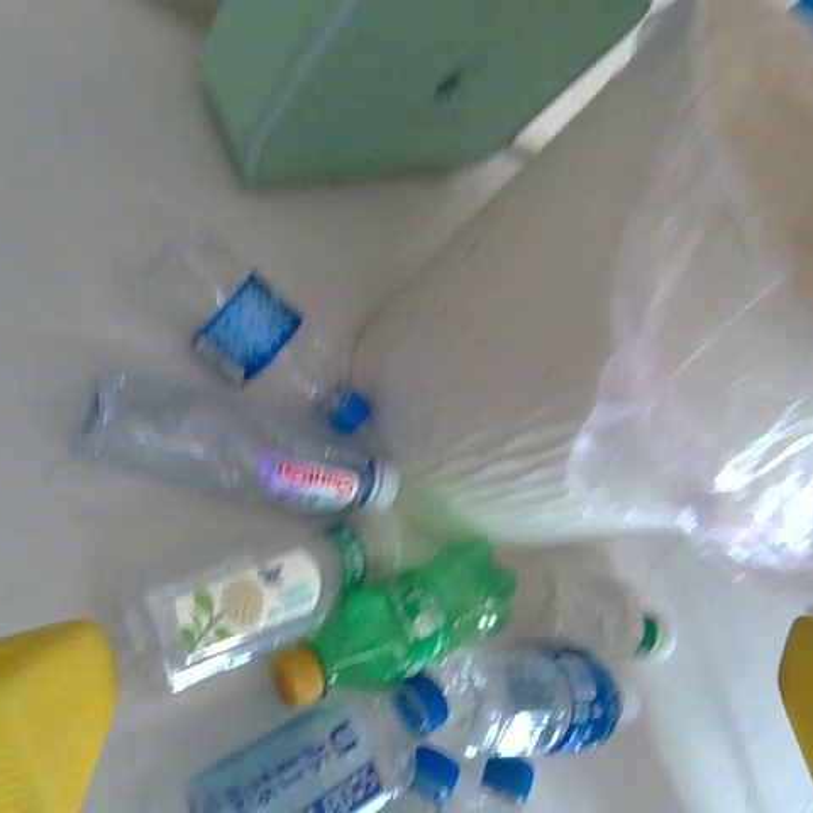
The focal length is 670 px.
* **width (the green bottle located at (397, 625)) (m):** 0.053
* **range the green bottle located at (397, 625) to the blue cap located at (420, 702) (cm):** 5.1
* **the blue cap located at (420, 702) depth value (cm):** 37.9
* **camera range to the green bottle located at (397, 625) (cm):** 36.6
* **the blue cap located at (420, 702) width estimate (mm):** 26
